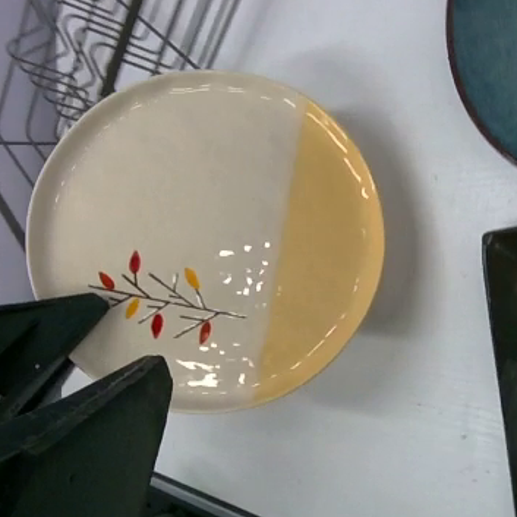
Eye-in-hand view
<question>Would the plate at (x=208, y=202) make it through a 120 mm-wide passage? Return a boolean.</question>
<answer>false</answer>
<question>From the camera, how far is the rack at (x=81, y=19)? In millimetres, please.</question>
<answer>~620 mm</answer>
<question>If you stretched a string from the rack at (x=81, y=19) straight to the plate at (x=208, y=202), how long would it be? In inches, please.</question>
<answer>~16.2 in</answer>
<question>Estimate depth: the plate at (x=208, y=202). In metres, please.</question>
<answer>~0.351 m</answer>
